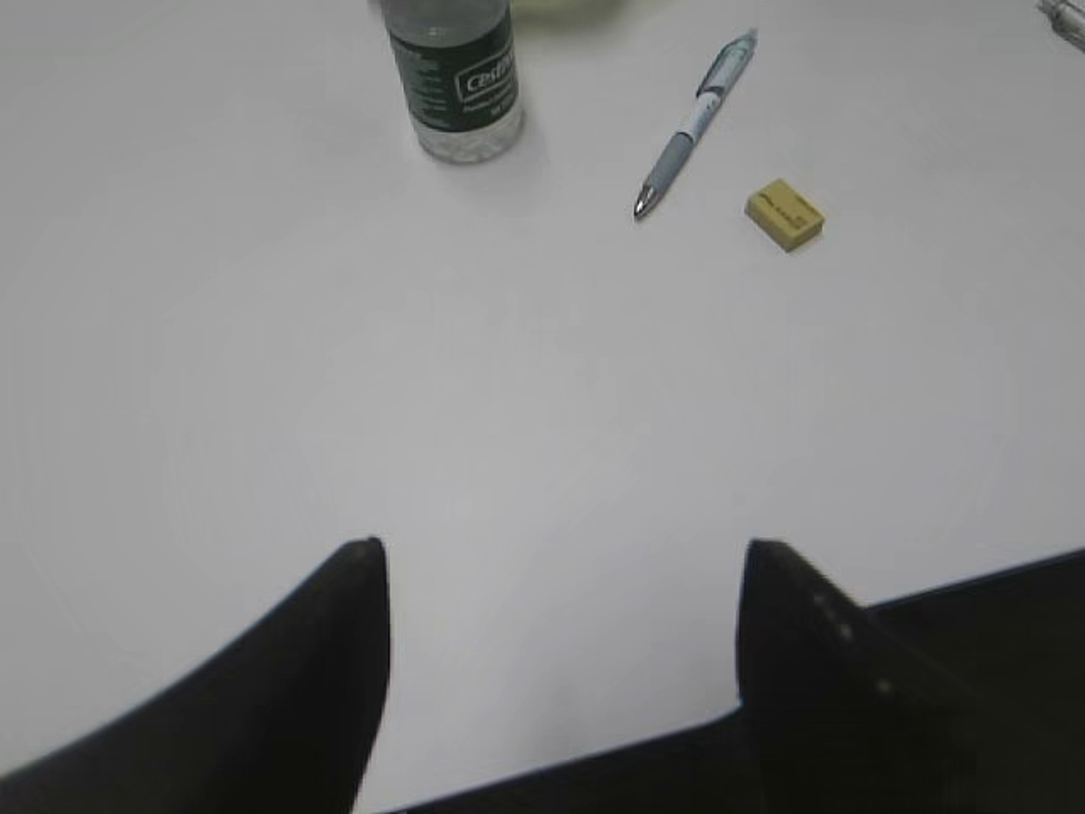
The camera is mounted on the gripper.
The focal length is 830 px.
Give your best guess for how wide the small yellow eraser block is. Measure in cm. Just the number.
3.5
how far is the grey-gripped white pen at (695, 124) from the small yellow eraser block at (785, 214) in real life
Measure in cm. Just the number.
7.2
what is distance of the small yellow eraser block to the camera
Measure in cm. Just the number.
40.0
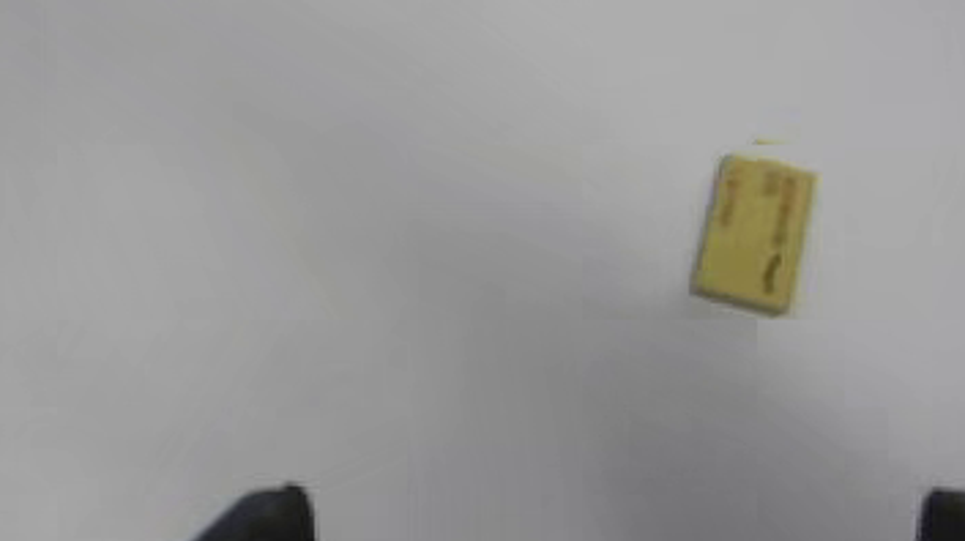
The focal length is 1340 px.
Give your best guess for how wide the eraser is. Measure in cm. Just the number.
2.2
what is distance of the eraser to the camera
Measure in cm. Just the number.
29.0
